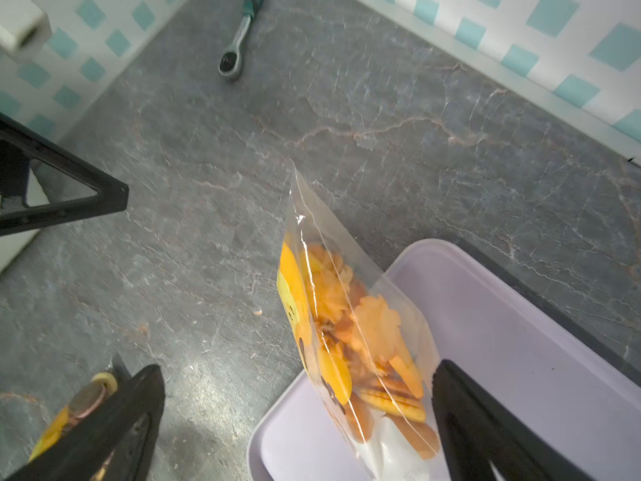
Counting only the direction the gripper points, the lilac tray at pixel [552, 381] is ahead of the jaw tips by 0.08 m.
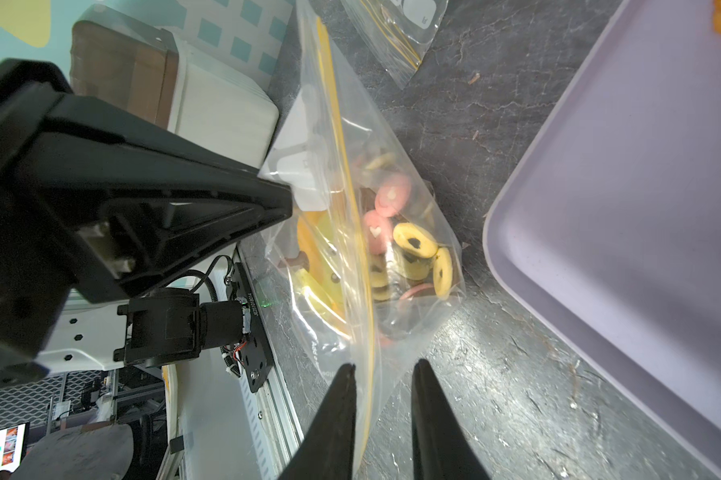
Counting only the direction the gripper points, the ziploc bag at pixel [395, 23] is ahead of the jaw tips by 0.22 m.
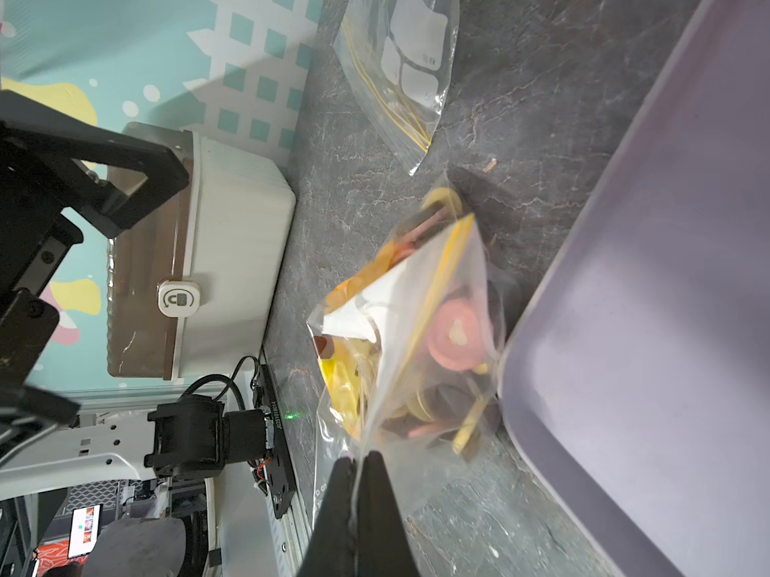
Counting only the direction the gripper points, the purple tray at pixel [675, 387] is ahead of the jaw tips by 0.03 m.
